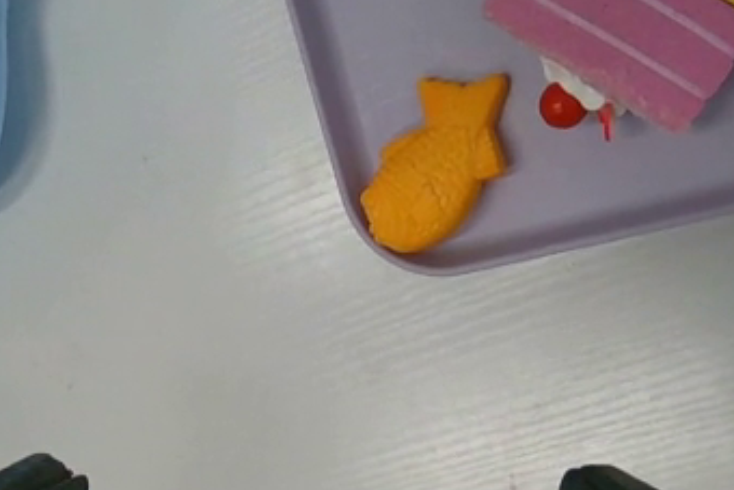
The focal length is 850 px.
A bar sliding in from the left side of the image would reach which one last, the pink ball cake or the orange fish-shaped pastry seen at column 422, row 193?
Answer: The pink ball cake.
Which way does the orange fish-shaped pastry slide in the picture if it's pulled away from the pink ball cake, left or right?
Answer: Left.
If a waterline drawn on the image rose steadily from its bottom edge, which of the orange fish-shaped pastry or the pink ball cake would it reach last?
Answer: The pink ball cake.
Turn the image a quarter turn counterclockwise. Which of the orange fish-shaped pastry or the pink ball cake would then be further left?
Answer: The pink ball cake.
